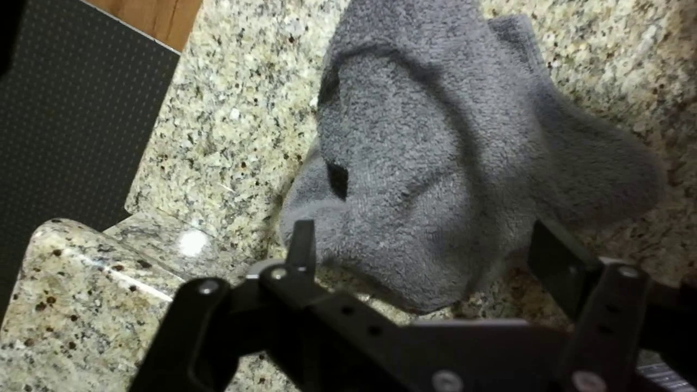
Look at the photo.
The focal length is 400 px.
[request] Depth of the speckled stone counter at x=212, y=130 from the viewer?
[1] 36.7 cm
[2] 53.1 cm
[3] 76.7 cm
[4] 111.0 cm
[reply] [1]
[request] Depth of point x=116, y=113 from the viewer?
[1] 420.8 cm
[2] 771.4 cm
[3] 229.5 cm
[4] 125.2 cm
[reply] [4]
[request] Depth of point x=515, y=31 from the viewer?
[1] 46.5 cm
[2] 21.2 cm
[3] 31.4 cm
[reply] [3]
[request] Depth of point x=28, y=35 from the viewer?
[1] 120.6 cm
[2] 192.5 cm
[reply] [1]
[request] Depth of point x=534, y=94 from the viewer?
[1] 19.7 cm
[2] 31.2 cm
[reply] [2]
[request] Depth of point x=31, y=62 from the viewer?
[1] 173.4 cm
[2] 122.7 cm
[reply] [2]
